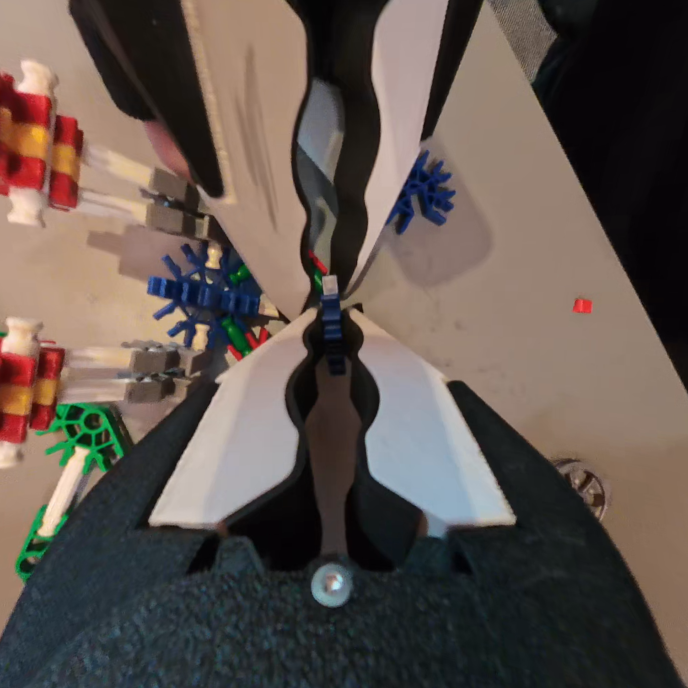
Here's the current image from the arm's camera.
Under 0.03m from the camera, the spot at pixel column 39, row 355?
No.
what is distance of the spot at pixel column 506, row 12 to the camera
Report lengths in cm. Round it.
Roughly 104cm.
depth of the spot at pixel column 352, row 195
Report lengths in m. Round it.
Roughly 0.12m.
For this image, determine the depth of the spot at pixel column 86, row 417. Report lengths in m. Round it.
Roughly 0.13m.
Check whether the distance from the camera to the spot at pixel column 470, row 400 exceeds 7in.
No.
